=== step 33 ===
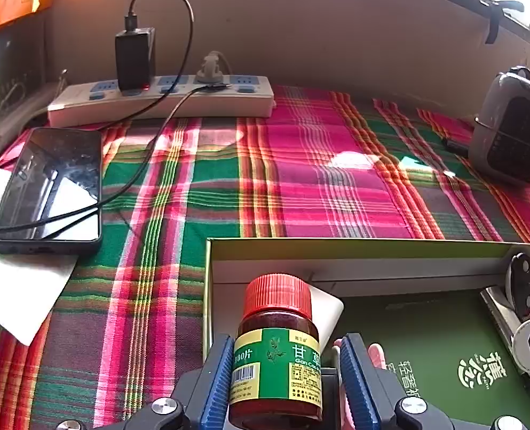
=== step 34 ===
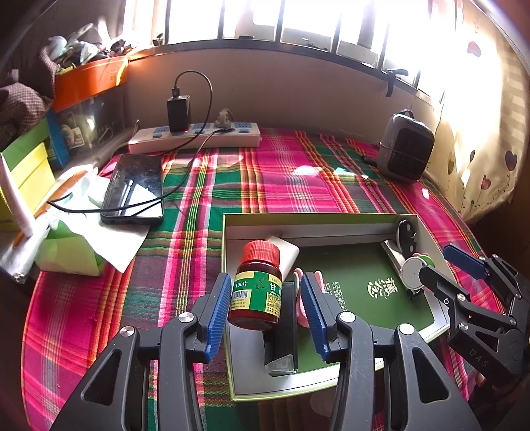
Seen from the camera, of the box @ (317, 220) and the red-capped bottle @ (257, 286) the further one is the box.
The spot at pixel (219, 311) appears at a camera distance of 0.089 m.
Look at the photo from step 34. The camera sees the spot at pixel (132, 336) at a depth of 0.060 m.
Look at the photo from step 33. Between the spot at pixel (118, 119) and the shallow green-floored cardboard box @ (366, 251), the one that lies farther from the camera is the spot at pixel (118, 119).
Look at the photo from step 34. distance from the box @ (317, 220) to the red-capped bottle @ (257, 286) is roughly 0.106 m
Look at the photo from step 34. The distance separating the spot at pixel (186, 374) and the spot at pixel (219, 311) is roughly 0.041 m.
